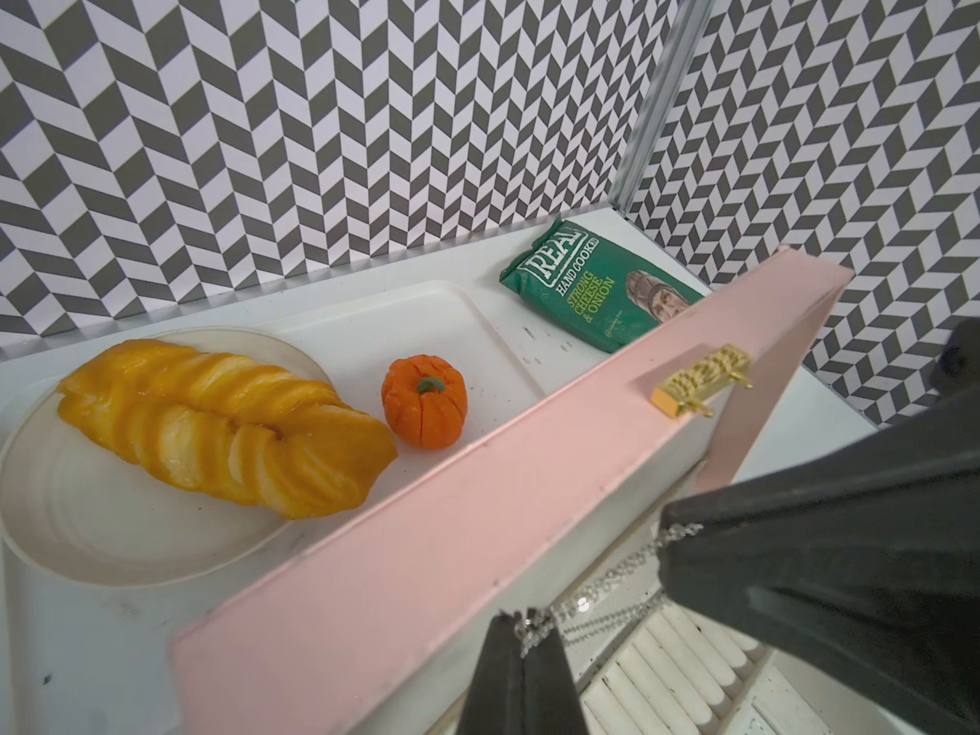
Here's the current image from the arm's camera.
<question>Bucketing x into two bins where bin 0 is the left half, which does the yellow pastry fall in, column 1 or column 0?</question>
<answer>Column 0</answer>
<question>If the photo were flipped vertically, which side would the yellow pastry be on, right or left?</question>
<answer>Left</answer>
